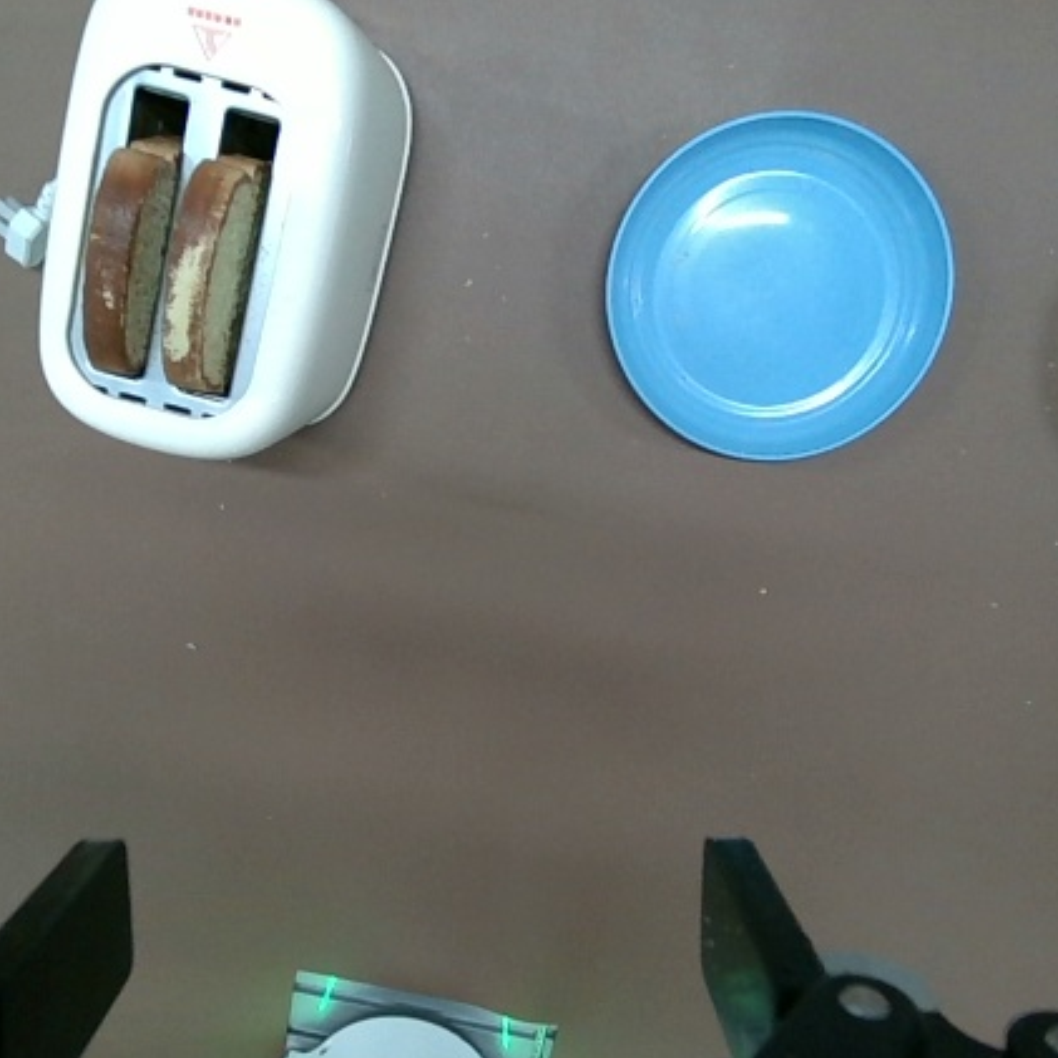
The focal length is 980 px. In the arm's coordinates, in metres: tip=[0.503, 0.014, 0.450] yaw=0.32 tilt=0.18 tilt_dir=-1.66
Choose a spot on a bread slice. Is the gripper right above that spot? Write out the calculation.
Bread slice: at (212, 234)
Where the gripper would land: (517, 404)
Error right in the image ≈ -0.119 m
Error up in the image ≈ 0.105 m
Image right, in the arm's axes = (cos(yaw), sin(yaw)) = (cos(0.32), sin(0.32)) = (0.949, 0.315)
Image up, in the arm's axes = (-sin(yaw), cos(yaw)) = (-0.315, 0.949)
Move = error right × image right + error up × image up = -0.119 × (0.949, 0.315) + 0.105 × (-0.315, 0.949) = (-0.146, 0.062) m
Target = tip + move = (0.503, 0.014) + (-0.146, 0.062) = (0.357, 0.076) m
Length of the move = √((-0.146)² + 0.062²) = 0.159 m
Lined up (within 0.02 m)? 0.159 ≥ 0.02, so no
